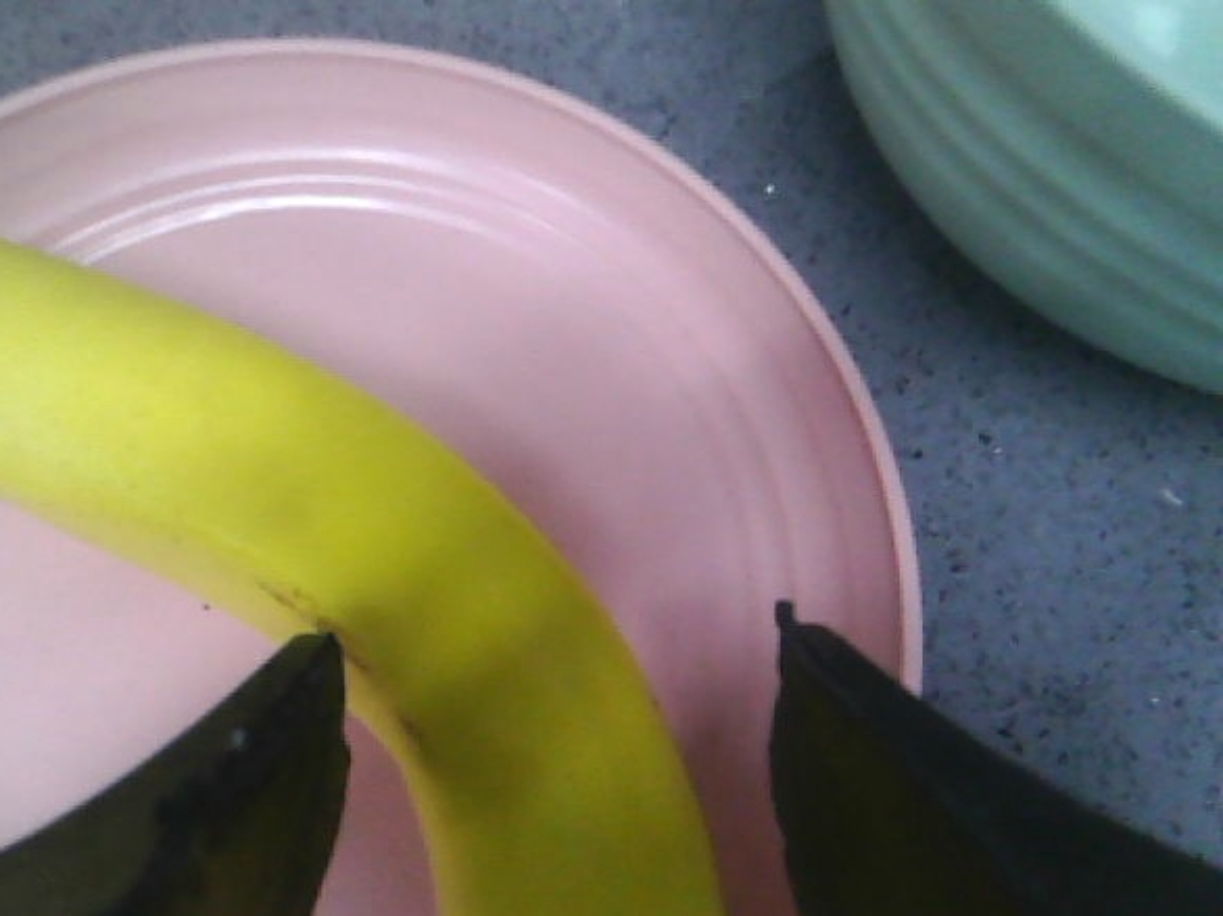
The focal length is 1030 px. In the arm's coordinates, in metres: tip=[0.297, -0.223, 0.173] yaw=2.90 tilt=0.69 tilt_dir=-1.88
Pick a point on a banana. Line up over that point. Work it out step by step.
Banana: at (370, 606)
Where the gripper would land: (542, 758)
Gap right in the picture ≈ -0.023 m
Gap up in the picture ≈ 0.019 m
Picture right, in the arm's axes = (cos(yaw), sin(yaw)) = (cos(2.90), sin(2.90)) = (-0.971, 0.239)
Picture up, in the arm's axes = (-sin(yaw), cos(yaw)) = (-0.239, -0.971)
Move = gap right · picture right + gap up · picture up = -0.023 · (-0.971, 0.239) + 0.019 · (-0.239, -0.971) = (0.018, -0.024) m
Goal = tip + move = (0.297, -0.223) + (0.018, -0.024) = (0.315, -0.247) m
Distance to move = √(0.018² + (-0.024)²) = 0.030 m
Lined up before moving (within 0.02 m)? 0.030 ≥ 0.02, so no
